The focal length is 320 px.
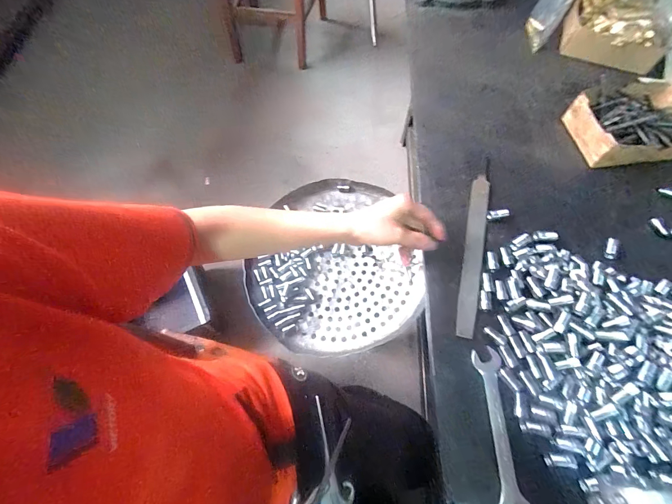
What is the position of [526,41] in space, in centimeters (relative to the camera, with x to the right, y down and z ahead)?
(39.2, -43.3, 65.3)

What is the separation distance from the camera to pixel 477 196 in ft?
1.613

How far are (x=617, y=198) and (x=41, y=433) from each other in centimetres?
70.1

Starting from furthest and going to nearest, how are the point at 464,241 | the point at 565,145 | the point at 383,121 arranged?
the point at 383,121 > the point at 565,145 > the point at 464,241

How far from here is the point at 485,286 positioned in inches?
16.69

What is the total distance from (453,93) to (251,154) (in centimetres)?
96.7

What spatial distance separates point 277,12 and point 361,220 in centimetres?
152.9

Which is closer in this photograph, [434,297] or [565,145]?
[434,297]

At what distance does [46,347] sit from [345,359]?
2.839ft

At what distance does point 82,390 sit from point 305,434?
37.7 centimetres

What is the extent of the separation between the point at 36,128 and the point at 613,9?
167.6cm

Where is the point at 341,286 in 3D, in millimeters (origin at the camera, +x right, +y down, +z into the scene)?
(12, 73, 666)

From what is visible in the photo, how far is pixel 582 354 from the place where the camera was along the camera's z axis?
368 millimetres

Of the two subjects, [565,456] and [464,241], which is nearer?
[565,456]

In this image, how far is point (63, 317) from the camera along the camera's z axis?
182 mm

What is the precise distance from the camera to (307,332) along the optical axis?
623mm

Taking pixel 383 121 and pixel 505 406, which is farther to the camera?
pixel 383 121

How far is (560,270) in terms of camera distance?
0.407 metres

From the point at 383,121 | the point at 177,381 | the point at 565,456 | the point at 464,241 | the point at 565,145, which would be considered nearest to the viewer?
the point at 177,381

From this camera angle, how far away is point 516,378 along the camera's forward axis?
14.80 inches

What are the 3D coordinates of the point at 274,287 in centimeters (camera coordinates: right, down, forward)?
(-12.7, 7.4, 65.5)

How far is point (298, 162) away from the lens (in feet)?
4.499

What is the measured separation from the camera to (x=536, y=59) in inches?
25.25
